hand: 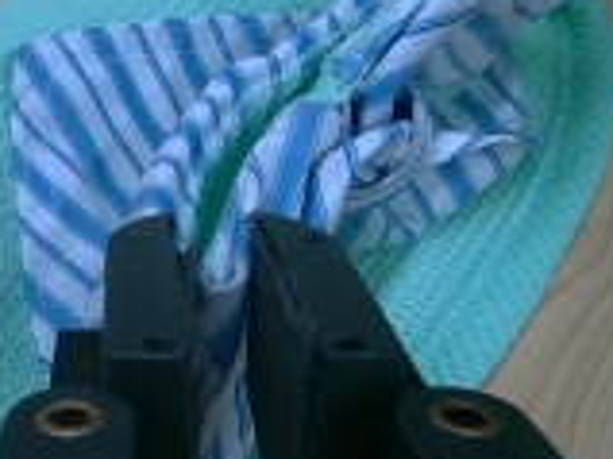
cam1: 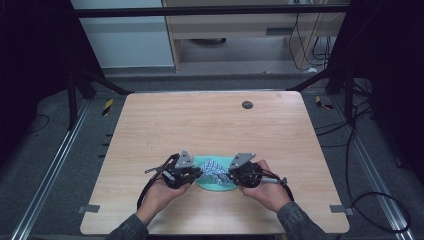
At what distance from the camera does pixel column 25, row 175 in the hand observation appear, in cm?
14.1 centimeters.
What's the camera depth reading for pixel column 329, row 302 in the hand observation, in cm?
8.3 centimeters.
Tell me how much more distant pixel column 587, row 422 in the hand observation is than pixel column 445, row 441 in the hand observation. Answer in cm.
9.7 centimeters.
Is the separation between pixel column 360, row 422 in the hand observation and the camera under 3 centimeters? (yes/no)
No.
